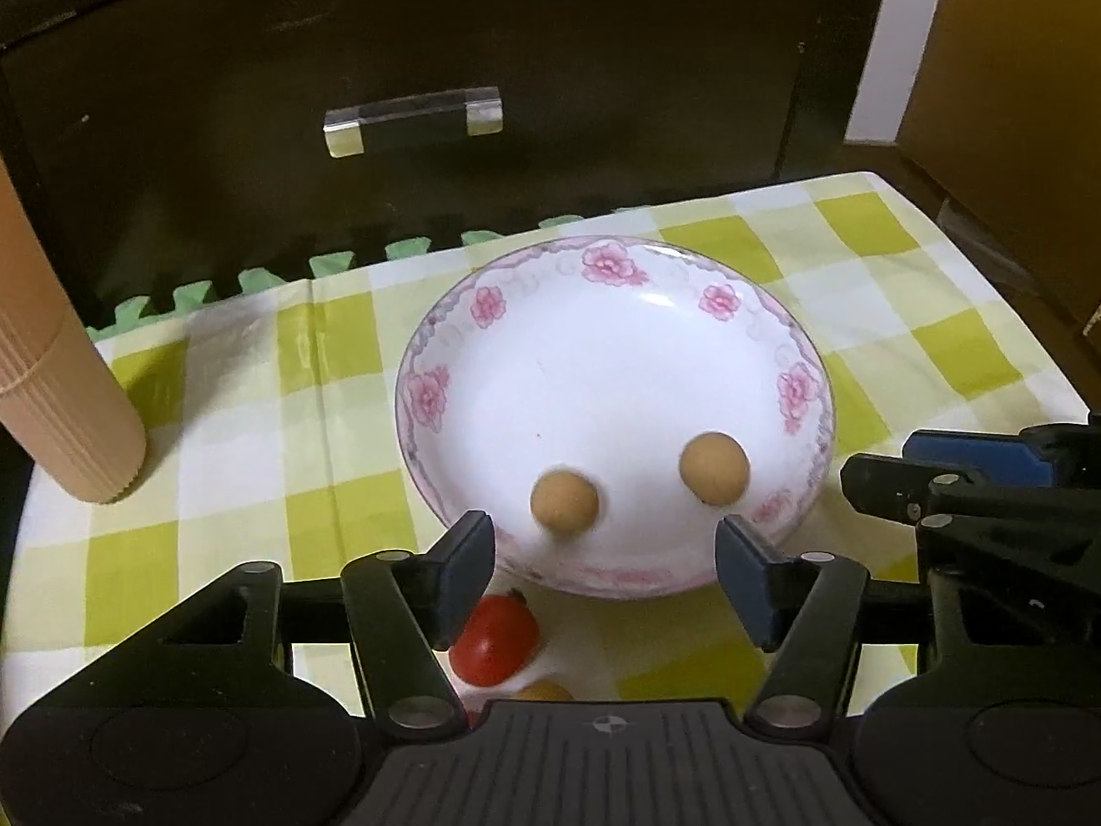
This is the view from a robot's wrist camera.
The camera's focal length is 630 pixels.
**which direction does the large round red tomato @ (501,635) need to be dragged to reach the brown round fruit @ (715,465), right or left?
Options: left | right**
right

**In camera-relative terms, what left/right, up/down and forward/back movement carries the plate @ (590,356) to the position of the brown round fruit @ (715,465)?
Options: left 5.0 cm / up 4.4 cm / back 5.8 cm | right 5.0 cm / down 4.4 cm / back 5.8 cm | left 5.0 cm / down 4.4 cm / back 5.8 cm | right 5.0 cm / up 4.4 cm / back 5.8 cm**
right 5.0 cm / down 4.4 cm / back 5.8 cm

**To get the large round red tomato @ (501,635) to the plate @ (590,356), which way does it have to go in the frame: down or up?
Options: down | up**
up

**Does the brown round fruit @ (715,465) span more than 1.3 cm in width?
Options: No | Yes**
Yes

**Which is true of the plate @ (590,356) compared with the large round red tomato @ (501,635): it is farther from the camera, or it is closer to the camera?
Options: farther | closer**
farther

